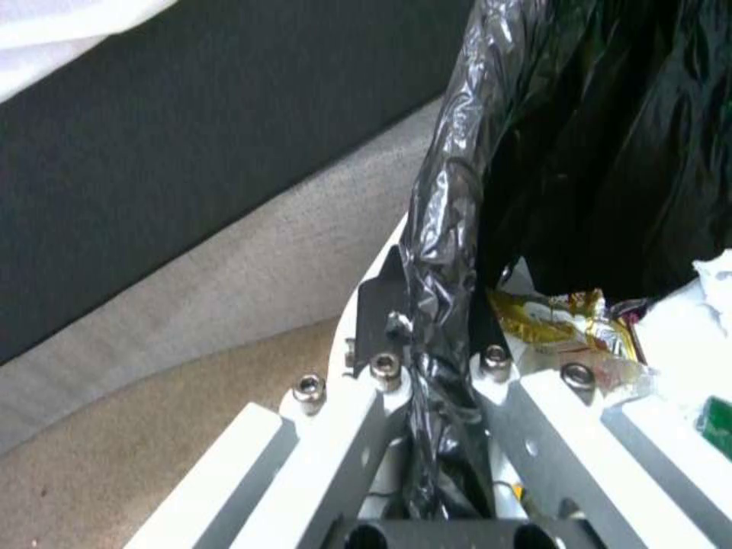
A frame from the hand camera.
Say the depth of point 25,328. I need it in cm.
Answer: about 27cm
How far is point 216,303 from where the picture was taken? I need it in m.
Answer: about 0.35m
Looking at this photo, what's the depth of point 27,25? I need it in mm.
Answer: about 158mm
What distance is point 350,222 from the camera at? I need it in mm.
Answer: about 305mm
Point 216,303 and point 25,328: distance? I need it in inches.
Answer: about 5in
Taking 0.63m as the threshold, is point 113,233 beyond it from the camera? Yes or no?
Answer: no
